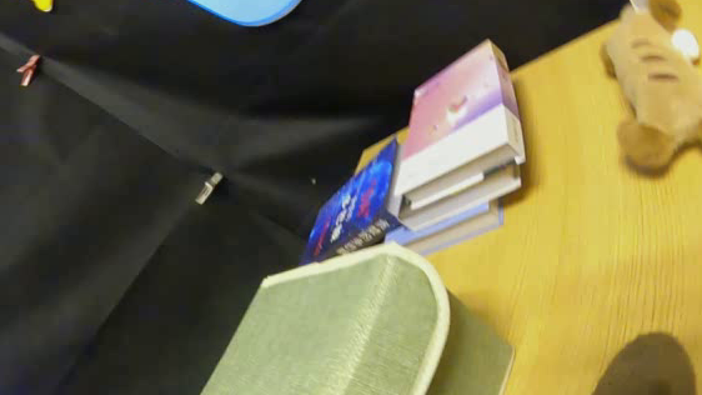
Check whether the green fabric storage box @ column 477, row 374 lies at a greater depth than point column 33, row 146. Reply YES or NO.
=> NO
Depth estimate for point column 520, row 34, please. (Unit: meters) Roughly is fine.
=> 0.59 m
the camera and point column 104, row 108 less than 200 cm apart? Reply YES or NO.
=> YES
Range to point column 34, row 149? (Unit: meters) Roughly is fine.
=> 0.93 m
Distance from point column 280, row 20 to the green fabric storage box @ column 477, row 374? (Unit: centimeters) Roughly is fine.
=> 74 cm
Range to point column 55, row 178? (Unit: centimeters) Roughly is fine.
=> 92 cm
